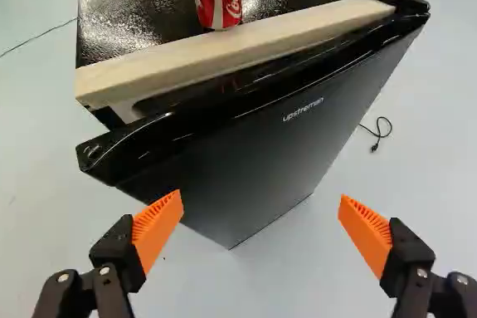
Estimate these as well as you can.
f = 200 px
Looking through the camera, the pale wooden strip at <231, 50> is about 0.239 metres away.
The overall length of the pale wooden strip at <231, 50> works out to 0.429 metres.
